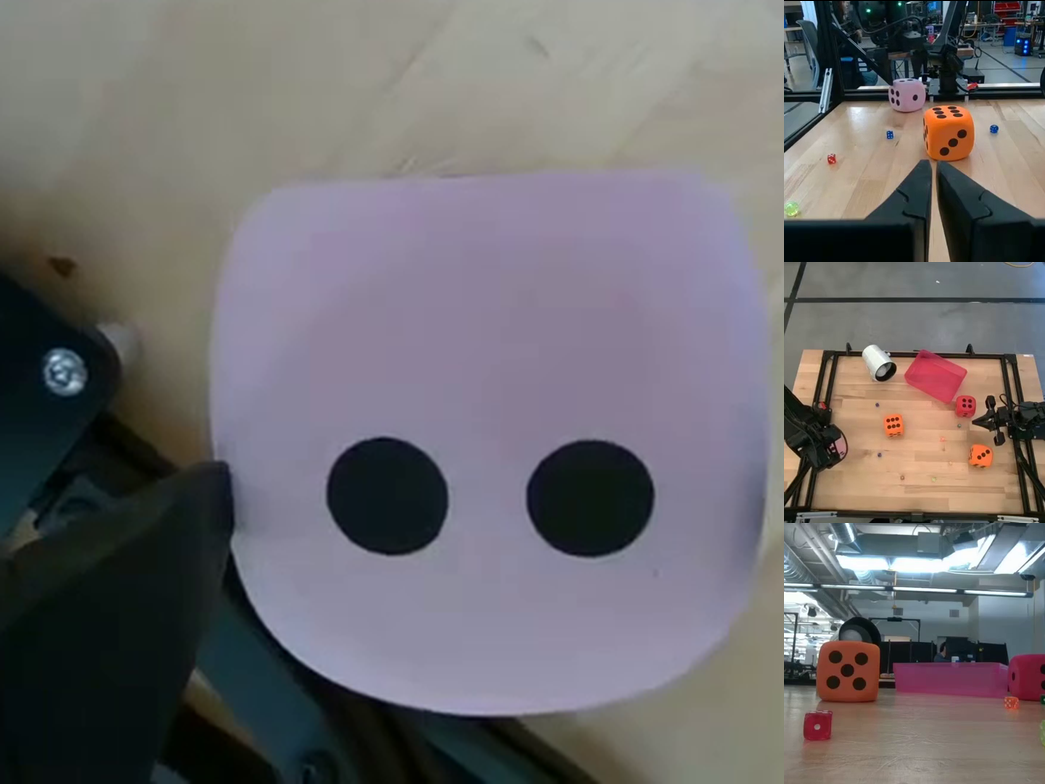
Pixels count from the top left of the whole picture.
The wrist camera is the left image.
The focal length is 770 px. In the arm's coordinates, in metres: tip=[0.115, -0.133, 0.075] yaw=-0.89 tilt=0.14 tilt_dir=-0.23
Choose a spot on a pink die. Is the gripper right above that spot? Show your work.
Pink die: at (492, 432)
Where the gripper would land: (501, 493)
Offset right in the image: about -0.001 m
Offset up in the image: about 0.008 m
Image right, in the arm's axes = (cos(yaw), sin(yaw)) = (cos(-0.89), sin(-0.89)) = (0.629, -0.777)
Image up, in the arm's axes = (-sin(yaw), cos(yaw)) = (0.777, 0.629)
Move = offset right * image right + offset up * image up = -0.001 * (0.629, -0.777) + 0.008 * (0.777, 0.629) = (0.006, 0.006) m
New position = tip + move = (0.115, -0.133) + (0.006, 0.006) = (0.121, -0.127) m
Distance to move = sqrt(0.006^2 + 0.006^2) = 0.008 m
Lined up (within 0.02 m)? 0.008 < 0.02, so yes
